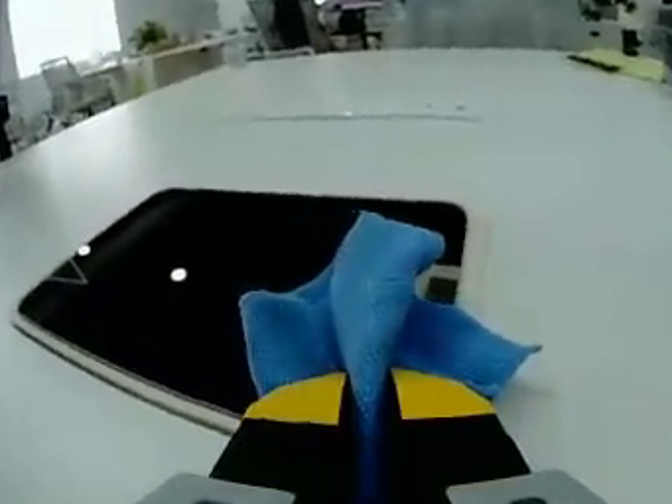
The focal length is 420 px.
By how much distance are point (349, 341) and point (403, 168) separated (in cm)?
20.1

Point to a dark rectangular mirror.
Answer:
[221,286]

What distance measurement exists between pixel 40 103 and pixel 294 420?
5189mm

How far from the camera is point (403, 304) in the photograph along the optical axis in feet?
0.417

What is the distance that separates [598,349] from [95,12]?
5.814 metres

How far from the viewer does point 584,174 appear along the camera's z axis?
0.253 meters

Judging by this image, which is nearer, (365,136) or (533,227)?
(533,227)

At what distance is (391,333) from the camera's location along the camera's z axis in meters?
0.119

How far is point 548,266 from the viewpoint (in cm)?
18.1

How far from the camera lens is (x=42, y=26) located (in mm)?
3402

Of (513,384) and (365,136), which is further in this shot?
(365,136)

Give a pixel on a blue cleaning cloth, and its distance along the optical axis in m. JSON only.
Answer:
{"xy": [373, 310], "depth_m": 0.125}

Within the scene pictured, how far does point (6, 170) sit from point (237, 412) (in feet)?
2.045

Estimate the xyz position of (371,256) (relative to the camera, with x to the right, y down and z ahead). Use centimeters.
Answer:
(1.2, 0.2, 14.5)

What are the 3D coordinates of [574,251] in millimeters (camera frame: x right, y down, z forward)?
(120, 3, 187)

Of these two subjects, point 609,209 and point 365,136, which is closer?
point 609,209

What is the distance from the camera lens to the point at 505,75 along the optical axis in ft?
1.826

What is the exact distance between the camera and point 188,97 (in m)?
0.712

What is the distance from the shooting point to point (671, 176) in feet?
0.765
